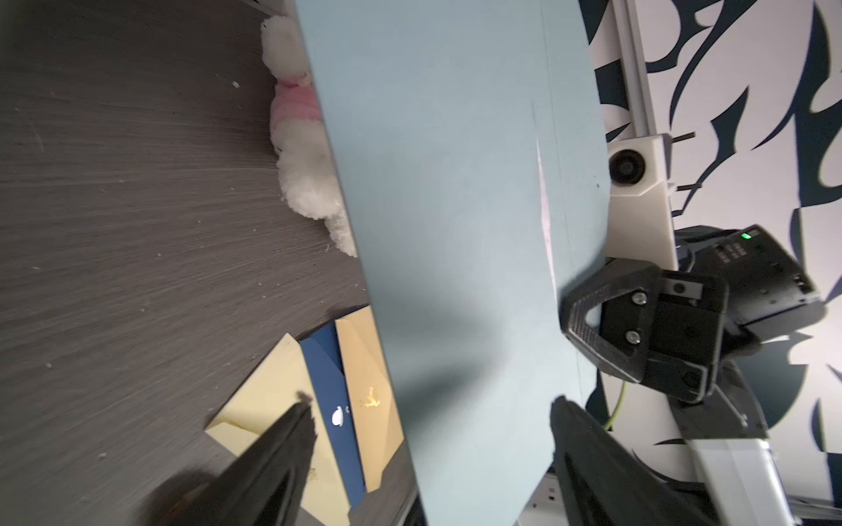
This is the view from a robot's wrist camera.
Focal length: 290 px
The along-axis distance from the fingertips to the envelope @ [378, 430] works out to 7.6 inches.
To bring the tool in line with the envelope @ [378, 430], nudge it left.
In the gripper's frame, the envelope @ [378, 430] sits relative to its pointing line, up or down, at 11.6 inches down.
